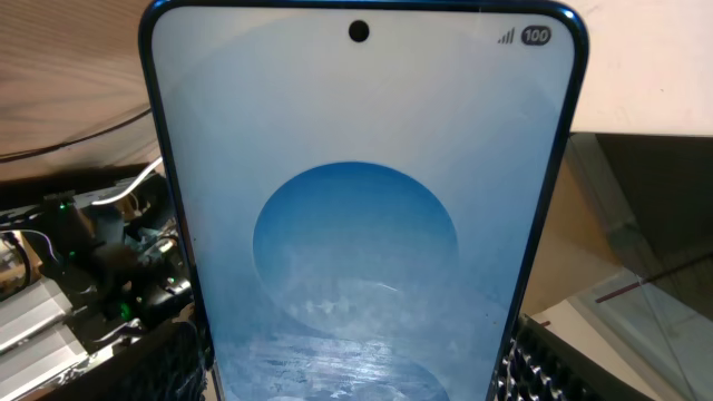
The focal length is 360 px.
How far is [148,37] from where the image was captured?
6.4 cm

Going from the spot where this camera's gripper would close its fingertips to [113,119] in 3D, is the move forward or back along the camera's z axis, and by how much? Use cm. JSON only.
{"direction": "forward", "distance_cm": 29.7}

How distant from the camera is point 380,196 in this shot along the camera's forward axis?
2.95 inches

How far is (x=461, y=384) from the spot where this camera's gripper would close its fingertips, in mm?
33

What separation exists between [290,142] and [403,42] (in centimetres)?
2.8

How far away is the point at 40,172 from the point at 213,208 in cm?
47.2

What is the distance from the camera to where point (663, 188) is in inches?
29.37

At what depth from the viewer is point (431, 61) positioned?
0.063 metres

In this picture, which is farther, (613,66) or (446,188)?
(613,66)

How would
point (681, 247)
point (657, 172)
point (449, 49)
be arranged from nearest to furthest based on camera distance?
point (449, 49) < point (657, 172) < point (681, 247)

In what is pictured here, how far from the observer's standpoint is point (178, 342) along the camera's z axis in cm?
8.4

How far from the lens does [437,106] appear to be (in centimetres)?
6.7

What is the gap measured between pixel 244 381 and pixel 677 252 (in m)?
1.040

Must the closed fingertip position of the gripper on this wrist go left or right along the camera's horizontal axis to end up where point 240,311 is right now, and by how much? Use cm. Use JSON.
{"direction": "left", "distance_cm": 2.8}

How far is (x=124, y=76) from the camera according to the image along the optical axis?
32.4 cm

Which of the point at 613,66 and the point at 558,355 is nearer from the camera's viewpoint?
the point at 558,355

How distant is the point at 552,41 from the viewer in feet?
0.200

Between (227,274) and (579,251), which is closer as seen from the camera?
(227,274)

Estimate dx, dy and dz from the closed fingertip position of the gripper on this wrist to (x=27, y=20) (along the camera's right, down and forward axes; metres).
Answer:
(-0.194, -0.139, 0.115)

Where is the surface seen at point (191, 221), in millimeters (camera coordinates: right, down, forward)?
(-37, 4, 79)

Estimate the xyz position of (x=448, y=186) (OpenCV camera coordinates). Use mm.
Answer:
(18, -3, 73)

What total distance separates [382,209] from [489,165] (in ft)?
0.076

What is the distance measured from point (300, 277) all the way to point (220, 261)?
0.061 ft

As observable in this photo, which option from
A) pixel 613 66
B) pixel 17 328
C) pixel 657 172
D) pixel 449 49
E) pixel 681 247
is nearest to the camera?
pixel 449 49

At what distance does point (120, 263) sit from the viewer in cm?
44.0

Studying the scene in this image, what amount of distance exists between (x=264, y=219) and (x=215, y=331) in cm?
3.6

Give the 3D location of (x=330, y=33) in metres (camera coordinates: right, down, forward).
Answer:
(-0.005, -0.029, 0.062)
